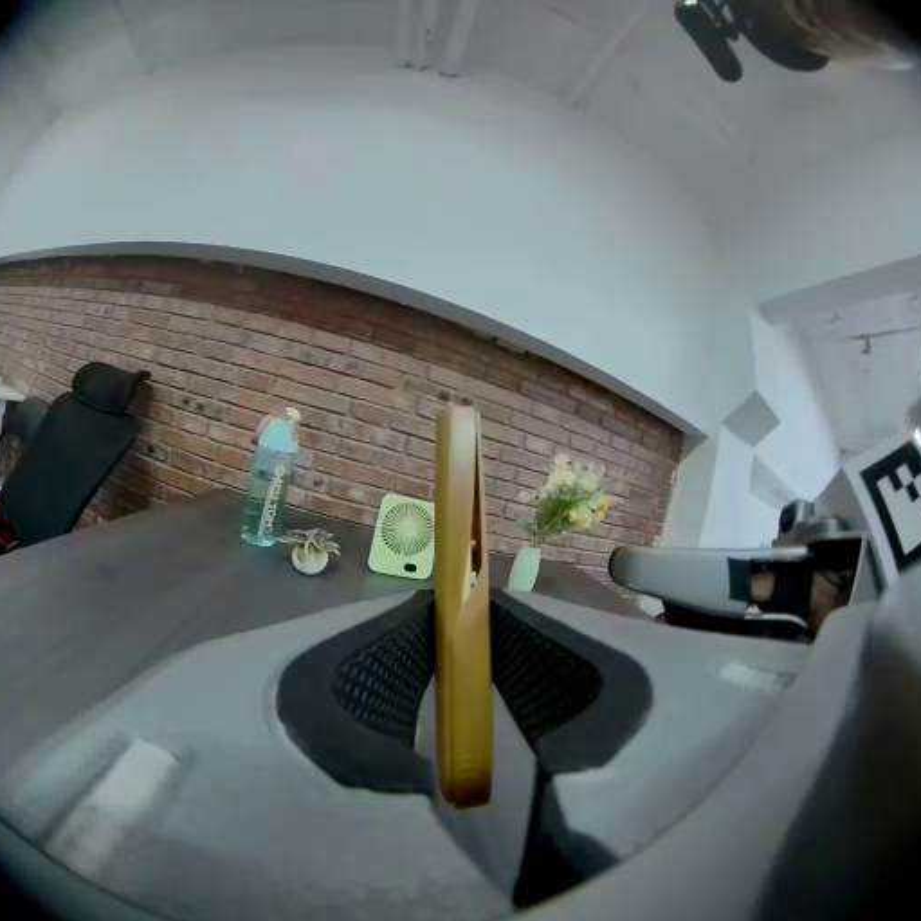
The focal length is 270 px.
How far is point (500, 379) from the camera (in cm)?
87.3
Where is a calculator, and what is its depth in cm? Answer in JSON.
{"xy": [458, 597], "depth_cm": 9.8}
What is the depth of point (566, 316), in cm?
77.9
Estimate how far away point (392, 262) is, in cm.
64.1
